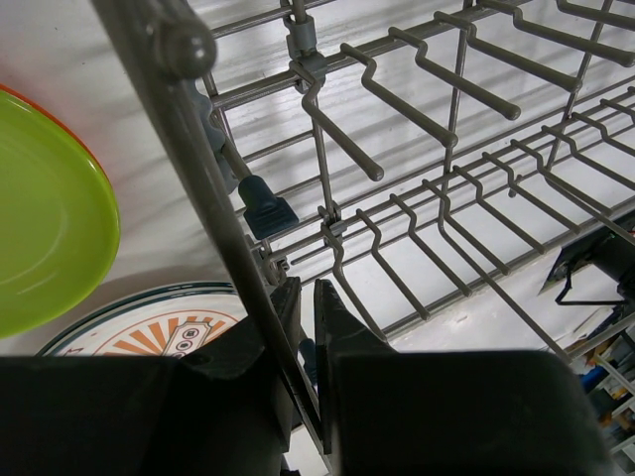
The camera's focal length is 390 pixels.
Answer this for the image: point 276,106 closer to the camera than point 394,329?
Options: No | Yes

Yes

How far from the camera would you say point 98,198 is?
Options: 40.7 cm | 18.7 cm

18.7 cm

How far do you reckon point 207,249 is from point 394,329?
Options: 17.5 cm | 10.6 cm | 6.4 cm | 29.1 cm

29.1 cm

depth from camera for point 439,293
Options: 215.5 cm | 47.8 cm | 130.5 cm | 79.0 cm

47.8 cm

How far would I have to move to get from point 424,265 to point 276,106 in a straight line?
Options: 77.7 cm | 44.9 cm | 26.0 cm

26.0 cm

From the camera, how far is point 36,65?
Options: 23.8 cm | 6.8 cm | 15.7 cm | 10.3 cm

15.7 cm

